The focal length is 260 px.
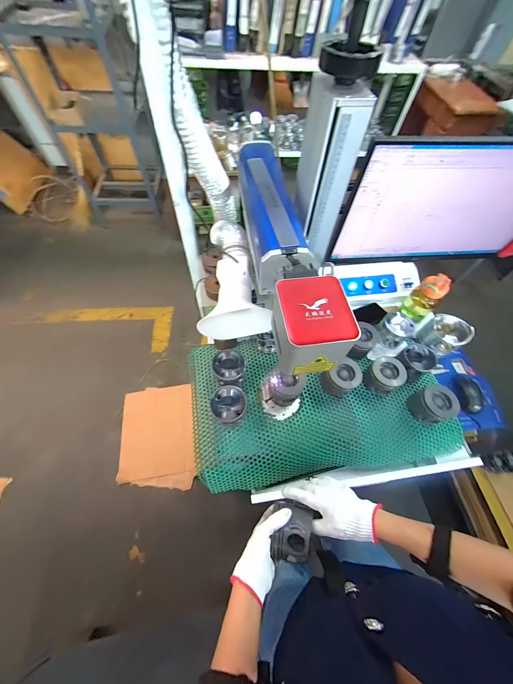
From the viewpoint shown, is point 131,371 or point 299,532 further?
point 131,371

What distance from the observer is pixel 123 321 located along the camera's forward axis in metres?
1.71

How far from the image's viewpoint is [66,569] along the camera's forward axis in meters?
1.19

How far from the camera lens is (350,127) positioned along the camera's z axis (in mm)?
423

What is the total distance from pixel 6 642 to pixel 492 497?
2.13 m

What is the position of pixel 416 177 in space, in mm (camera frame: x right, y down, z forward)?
(321, -331, 515)

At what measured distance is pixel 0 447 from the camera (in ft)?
4.50

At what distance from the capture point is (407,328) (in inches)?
30.18

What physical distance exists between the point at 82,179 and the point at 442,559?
2.87 m

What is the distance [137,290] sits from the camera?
238.4 cm

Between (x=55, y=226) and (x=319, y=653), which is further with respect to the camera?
(x=55, y=226)

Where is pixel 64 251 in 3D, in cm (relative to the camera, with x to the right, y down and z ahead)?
(-162.9, -76.9, 218.0)

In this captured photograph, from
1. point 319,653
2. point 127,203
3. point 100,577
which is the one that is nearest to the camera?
point 319,653

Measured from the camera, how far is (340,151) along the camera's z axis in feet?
1.48

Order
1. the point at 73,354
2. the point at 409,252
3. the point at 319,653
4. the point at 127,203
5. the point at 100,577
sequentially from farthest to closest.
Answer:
the point at 127,203 → the point at 73,354 → the point at 100,577 → the point at 409,252 → the point at 319,653

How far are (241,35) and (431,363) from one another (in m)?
2.69

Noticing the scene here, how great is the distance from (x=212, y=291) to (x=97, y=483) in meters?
1.28

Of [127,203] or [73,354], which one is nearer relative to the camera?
[73,354]

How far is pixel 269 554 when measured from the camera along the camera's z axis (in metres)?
0.46

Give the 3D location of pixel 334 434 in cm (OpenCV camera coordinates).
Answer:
(20.7, 24.4, 67.7)

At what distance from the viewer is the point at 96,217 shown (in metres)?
2.13

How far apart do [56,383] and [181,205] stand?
4.781 feet

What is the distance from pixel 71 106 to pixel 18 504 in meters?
2.24
